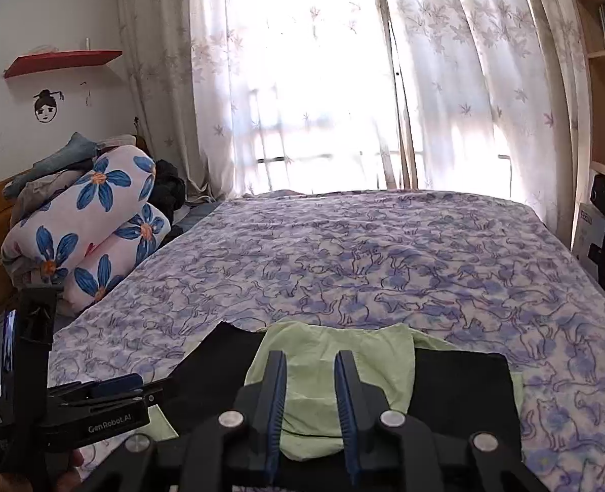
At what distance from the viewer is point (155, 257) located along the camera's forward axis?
3.510 feet

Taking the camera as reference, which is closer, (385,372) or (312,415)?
(312,415)

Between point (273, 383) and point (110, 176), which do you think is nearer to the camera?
point (273, 383)

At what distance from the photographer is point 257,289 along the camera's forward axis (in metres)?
0.782

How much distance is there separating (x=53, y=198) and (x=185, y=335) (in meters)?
0.676

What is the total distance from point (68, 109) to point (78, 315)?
1.188m

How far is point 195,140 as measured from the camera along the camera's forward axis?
152.0 centimetres

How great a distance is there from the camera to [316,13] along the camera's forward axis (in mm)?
1153

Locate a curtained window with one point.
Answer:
(309,57)

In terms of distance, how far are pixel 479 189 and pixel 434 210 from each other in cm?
42.6

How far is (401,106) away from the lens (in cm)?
122.2

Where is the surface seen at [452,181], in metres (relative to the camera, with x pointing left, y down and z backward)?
(-0.698, -0.319, -1.317)

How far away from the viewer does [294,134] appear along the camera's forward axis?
150.1cm

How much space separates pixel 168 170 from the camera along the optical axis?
4.520ft

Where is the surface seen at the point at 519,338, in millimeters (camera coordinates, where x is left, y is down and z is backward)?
(-411, 164, -461)

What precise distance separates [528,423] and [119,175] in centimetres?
126.8

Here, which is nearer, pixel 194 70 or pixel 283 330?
pixel 283 330

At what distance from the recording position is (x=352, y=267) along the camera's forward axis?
79.9 centimetres
